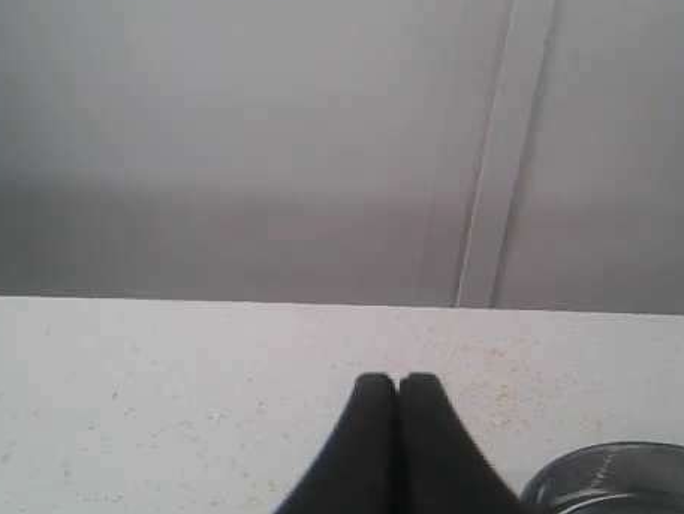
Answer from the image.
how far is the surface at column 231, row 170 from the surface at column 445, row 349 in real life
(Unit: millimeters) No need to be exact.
Roughly 555 mm
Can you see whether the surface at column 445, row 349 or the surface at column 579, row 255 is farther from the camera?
The surface at column 579, row 255
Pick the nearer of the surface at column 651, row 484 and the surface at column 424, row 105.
The surface at column 651, row 484
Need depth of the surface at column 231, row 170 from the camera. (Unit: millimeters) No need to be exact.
Roughly 1078 mm
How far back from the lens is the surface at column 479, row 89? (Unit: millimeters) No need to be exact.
Roughly 1045 mm
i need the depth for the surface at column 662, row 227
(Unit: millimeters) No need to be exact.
Roughly 1142 mm
